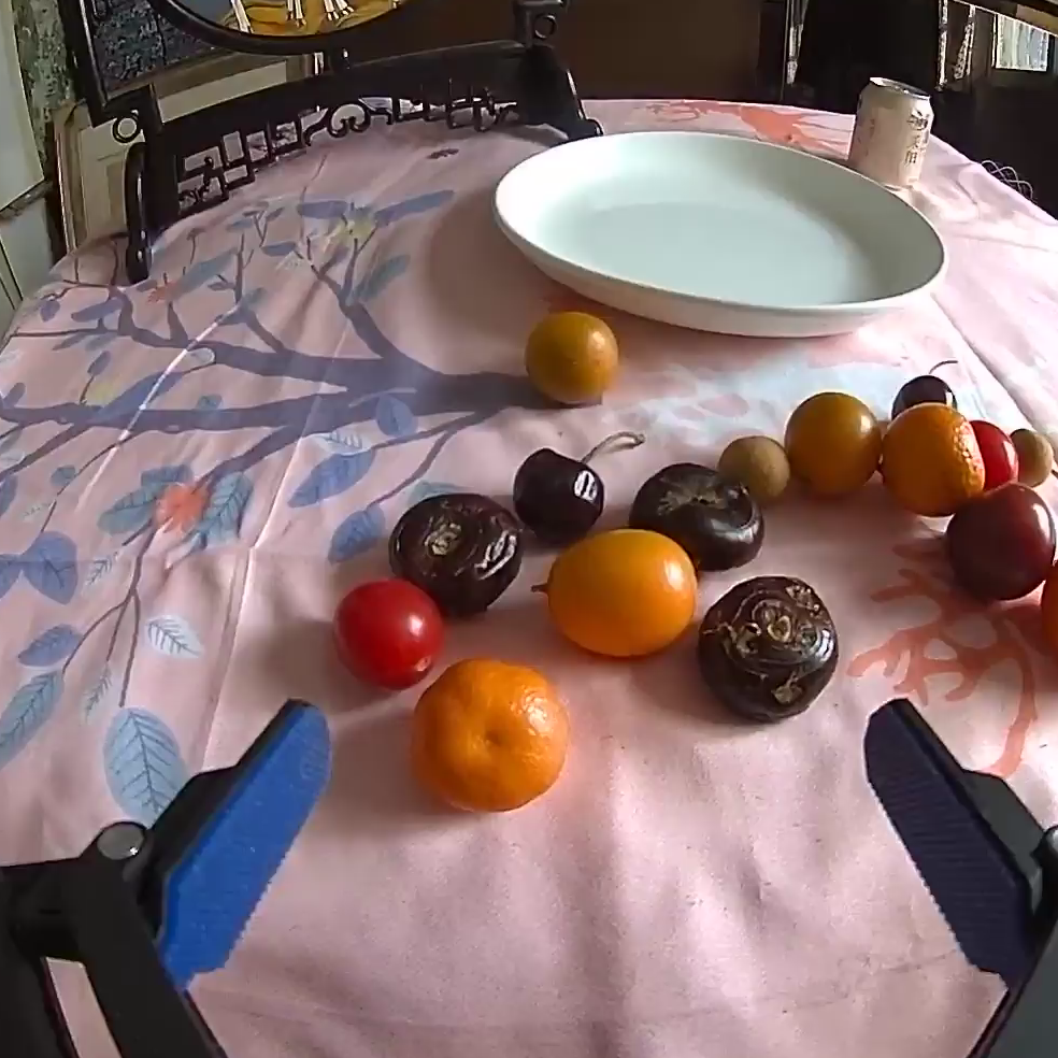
hey which is further back, the small orange at pixel (490, 733) or the smooth yellow-orange fruit at pixel (623, 591)
Answer: the smooth yellow-orange fruit
Which object has the greater depth, the red tomato at pixel (388, 631) or the pink tablecloth at pixel (596, 909)?
Answer: the red tomato
Not the length, the width: how wide is the smooth yellow-orange fruit at pixel (623, 591)? No need to be exact.
Answer: 4 centimetres
Can you tell how far the dark bumpy fruit at pixel (768, 647) is from the camera? No need to be exact.
Answer: 17 centimetres
